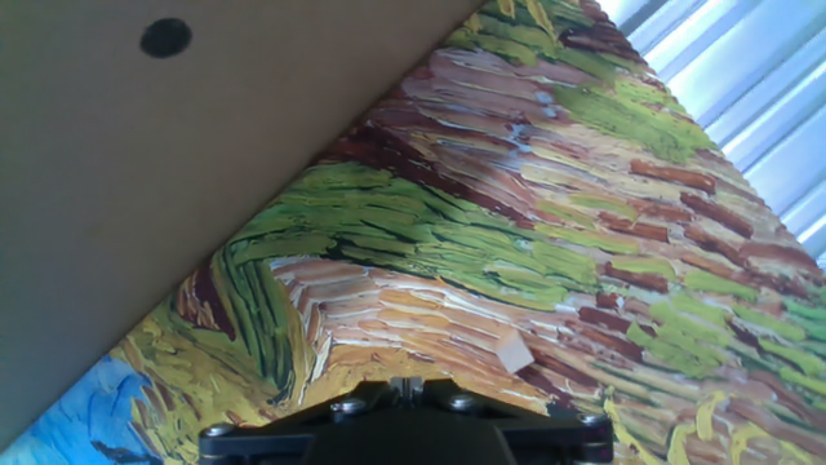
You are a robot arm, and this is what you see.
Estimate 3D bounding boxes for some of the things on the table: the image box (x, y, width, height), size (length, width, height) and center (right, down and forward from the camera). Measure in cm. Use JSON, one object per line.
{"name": "small white cube", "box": [494, 329, 40, 44], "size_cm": [2.2, 2.0, 1.8], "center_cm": [6.7, 7.9, 39.6]}

